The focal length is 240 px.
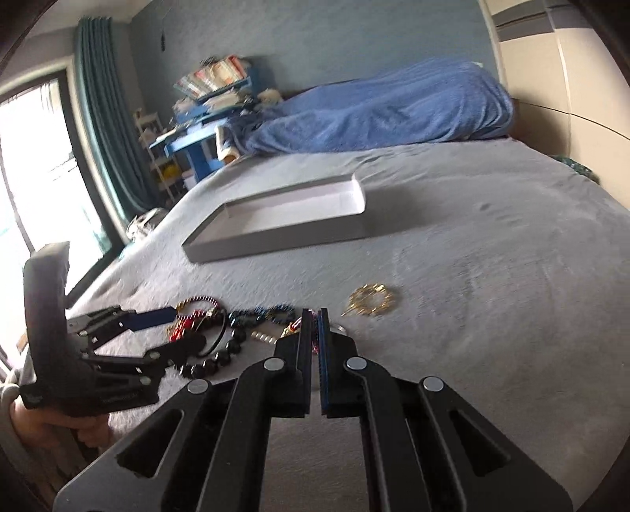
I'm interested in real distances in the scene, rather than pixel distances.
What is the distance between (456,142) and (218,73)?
5.494 ft

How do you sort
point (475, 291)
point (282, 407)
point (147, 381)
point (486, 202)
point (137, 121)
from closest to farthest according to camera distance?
point (282, 407)
point (147, 381)
point (475, 291)
point (486, 202)
point (137, 121)

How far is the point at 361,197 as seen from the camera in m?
0.357

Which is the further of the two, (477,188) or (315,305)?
(477,188)

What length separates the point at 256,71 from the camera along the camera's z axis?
55.63 inches

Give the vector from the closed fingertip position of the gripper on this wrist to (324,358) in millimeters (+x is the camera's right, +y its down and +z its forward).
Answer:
(3, 0, -45)

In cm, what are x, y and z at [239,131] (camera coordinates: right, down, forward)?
(-35.9, -62.9, 104.7)

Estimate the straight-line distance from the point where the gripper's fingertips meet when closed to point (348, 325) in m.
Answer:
0.088

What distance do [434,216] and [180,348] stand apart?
355mm

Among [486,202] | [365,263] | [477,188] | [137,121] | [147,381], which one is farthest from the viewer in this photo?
[137,121]

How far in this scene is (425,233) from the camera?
0.970 feet

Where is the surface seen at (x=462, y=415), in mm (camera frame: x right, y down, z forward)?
(44, 46, 50)

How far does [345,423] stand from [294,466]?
0.046 metres

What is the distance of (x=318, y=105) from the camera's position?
3.535ft

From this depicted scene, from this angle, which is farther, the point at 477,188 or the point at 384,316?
the point at 477,188

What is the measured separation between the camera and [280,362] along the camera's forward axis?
79mm

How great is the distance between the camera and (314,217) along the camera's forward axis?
40.3 cm

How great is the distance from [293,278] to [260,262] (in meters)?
0.070

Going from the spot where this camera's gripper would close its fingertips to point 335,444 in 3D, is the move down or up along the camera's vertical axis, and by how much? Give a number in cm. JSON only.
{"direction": "down", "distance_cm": 8.3}

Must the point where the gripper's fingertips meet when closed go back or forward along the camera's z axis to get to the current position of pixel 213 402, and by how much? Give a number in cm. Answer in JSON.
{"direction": "back", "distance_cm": 6.6}

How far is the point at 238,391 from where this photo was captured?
0.063 metres

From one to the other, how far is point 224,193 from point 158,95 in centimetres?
200.5

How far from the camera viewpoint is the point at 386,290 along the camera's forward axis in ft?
0.758

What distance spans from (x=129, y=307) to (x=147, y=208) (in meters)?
1.820

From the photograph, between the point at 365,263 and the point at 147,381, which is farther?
the point at 365,263

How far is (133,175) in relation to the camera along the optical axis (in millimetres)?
1593

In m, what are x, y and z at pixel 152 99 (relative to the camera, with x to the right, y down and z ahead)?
(-1.558, -1.555, 1.593)
